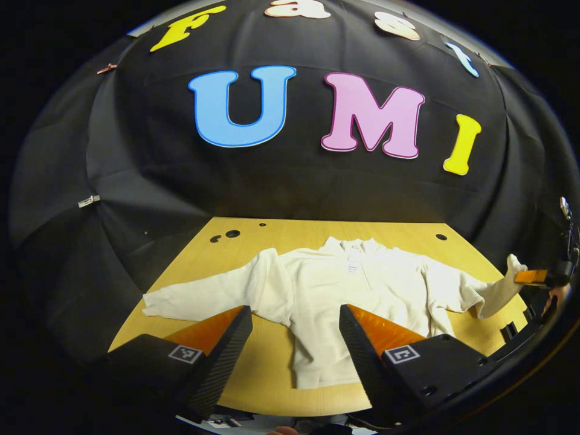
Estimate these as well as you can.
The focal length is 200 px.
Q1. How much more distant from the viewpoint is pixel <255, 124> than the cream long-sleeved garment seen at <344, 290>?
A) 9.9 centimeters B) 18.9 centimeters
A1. A

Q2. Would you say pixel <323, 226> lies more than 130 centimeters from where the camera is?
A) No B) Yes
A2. A

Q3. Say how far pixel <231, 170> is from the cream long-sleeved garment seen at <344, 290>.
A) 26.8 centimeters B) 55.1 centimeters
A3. B

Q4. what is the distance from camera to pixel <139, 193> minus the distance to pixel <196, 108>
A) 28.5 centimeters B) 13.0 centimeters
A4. B

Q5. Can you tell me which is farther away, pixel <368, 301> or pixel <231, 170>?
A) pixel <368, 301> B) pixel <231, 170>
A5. B

